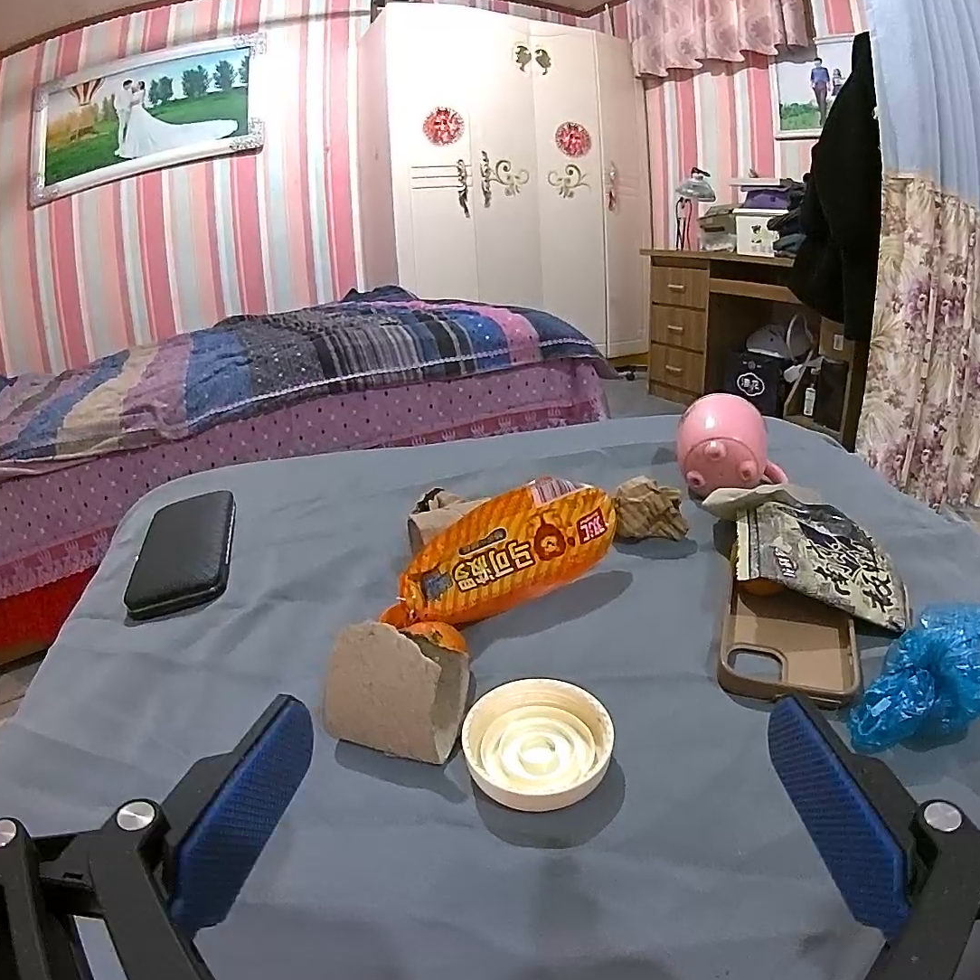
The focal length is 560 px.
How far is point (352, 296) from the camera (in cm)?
272.1
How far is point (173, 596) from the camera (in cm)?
31.9
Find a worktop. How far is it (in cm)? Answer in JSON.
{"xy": [447, 918], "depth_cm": 16.2}
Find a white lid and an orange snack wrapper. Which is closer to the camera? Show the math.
White lid: at (540, 756), depth ≈ 22.0 cm
Orange snack wrapper: at (506, 557), depth ≈ 32.8 cm
Compare the depths: 22.0 < 32.8
Closer to the camera: white lid
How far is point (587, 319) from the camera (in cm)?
298.3
